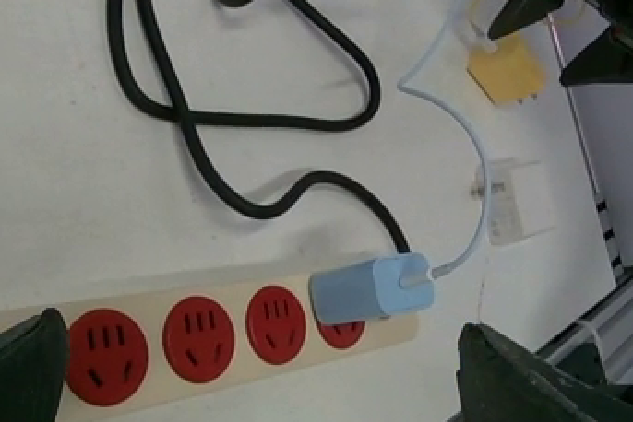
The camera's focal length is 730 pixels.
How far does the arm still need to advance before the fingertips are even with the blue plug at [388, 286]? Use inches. Something like 4.7 inches.
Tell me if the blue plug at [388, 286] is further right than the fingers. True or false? true
